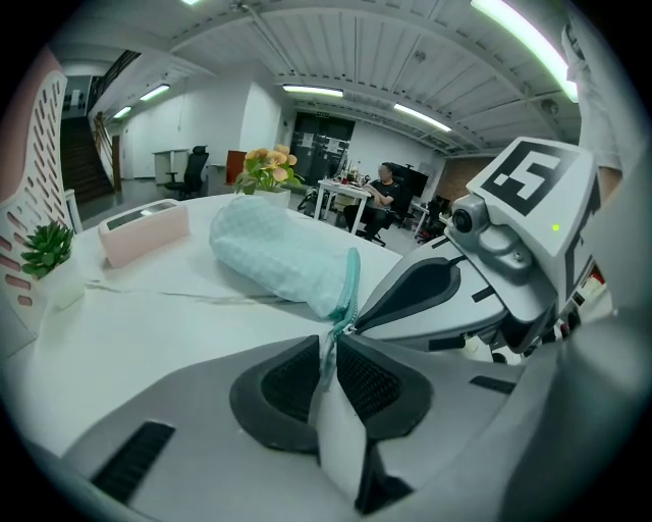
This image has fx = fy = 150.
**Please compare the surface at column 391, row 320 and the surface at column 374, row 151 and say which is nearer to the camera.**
the surface at column 391, row 320

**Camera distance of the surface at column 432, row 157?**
3.504 metres

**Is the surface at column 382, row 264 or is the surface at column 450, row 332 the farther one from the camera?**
the surface at column 382, row 264

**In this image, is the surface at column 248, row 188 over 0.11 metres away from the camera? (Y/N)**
Y

